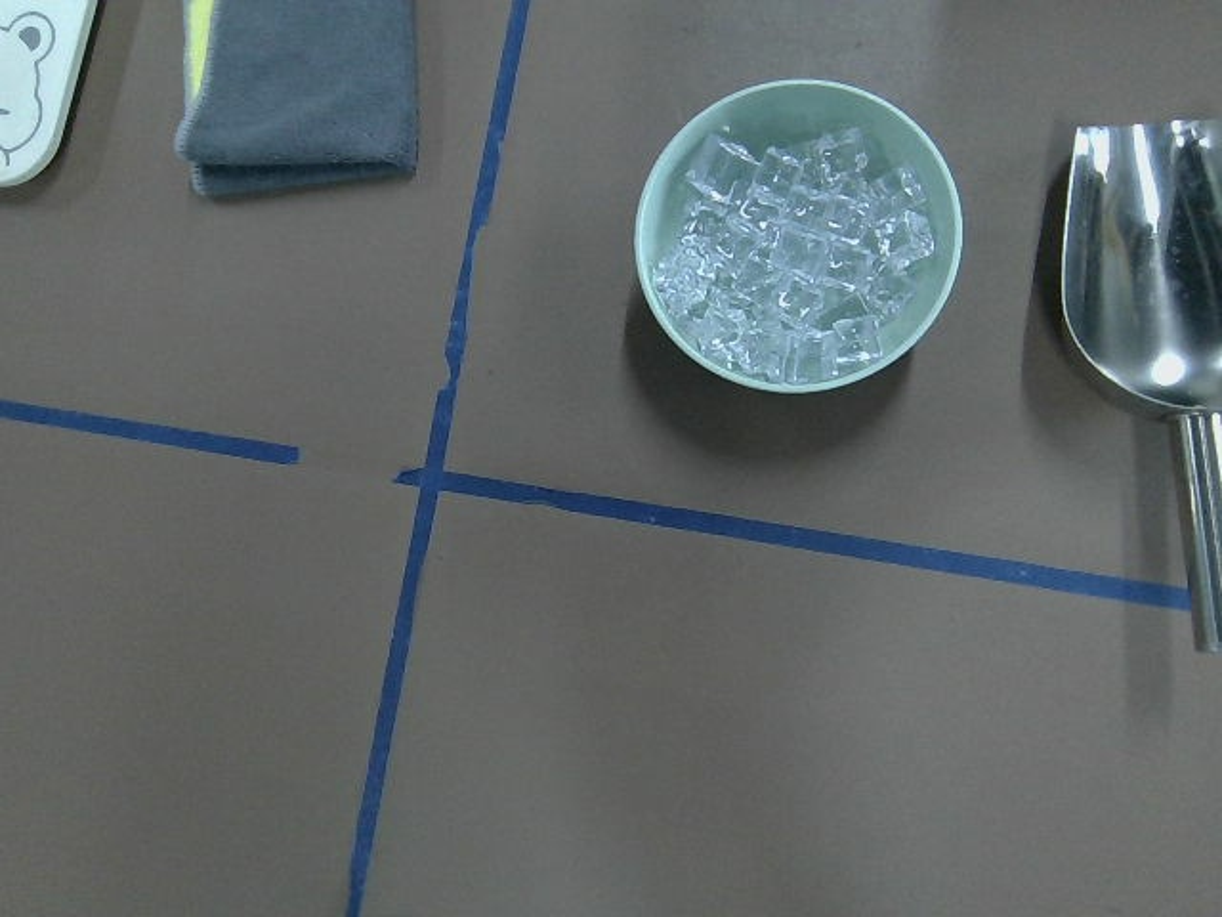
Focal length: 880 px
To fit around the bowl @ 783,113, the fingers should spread 13.5 cm.
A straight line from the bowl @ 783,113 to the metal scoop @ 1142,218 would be 16.4 cm long.
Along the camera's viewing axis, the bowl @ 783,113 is 39.0 cm out.
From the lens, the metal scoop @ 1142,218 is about 38.7 cm away.
